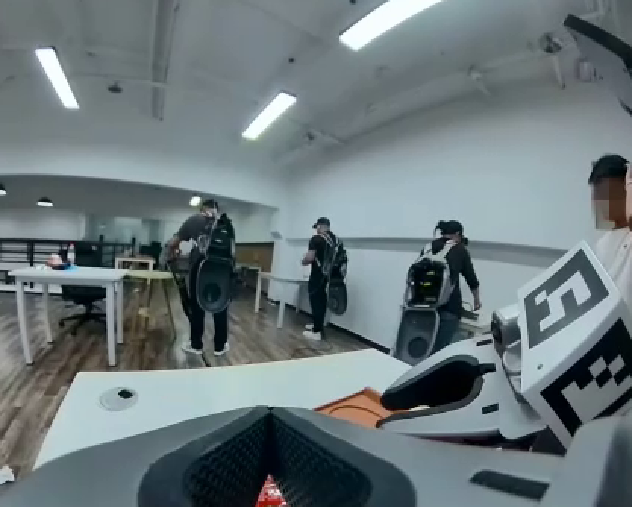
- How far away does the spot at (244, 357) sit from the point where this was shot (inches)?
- about 76.9 inches
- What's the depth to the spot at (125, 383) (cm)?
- about 26.2 centimetres
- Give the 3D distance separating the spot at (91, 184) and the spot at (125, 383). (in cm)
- about 538.1 centimetres
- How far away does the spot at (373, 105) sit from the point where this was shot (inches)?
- about 116.8 inches
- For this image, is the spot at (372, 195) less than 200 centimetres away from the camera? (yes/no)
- no
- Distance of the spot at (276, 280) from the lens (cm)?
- about 333.9 centimetres
